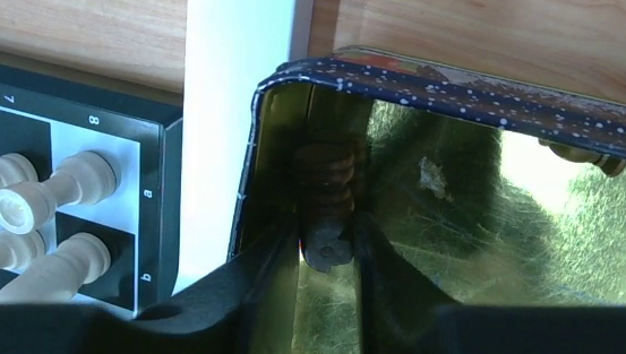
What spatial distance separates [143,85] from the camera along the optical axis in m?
0.164

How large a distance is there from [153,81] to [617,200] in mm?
145

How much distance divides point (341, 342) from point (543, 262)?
0.072 meters

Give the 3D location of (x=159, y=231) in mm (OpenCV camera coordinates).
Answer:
(-50, 17, 162)

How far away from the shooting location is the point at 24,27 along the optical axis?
171 mm

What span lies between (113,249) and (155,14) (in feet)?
0.260

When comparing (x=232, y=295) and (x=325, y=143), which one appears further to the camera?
(x=325, y=143)

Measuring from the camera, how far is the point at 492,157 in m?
0.133

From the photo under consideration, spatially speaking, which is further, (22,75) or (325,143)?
(22,75)

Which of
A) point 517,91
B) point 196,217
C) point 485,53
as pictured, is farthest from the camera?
point 196,217

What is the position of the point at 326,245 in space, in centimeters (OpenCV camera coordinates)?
(0.4, 1.9, 13.6)

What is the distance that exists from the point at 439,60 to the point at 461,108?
0.179 feet

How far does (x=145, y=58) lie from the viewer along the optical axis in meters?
0.161

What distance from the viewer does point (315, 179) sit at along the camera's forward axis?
127 millimetres

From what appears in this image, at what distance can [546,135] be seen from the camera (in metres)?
0.082

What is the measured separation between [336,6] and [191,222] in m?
0.077

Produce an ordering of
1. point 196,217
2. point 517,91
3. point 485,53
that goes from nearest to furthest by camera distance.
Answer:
point 517,91
point 485,53
point 196,217

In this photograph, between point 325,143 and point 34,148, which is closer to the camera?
point 325,143

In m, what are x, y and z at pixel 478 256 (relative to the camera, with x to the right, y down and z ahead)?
(0.050, 0.024, 0.145)

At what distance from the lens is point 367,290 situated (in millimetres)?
92

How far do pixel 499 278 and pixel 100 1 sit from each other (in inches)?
6.03

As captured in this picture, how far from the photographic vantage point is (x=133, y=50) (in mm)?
161

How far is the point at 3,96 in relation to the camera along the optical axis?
0.533 ft
